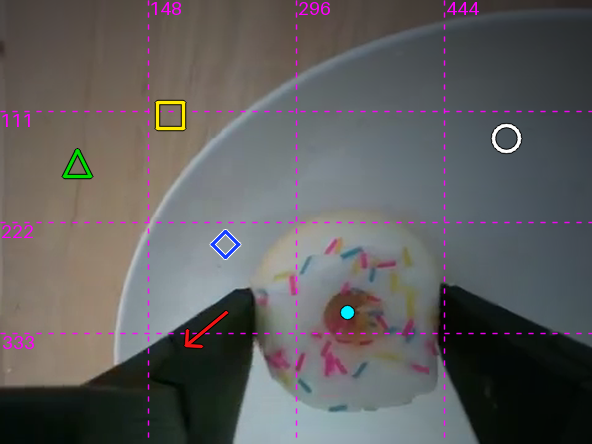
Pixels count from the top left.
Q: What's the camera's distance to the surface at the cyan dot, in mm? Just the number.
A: 92
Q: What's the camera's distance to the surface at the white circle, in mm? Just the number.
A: 87
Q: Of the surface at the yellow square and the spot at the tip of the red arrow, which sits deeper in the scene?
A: surface at the yellow square
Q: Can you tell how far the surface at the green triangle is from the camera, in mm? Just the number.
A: 121
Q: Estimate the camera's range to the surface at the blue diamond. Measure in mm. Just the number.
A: 104
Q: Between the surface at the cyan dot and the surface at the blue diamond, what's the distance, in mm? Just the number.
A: 36
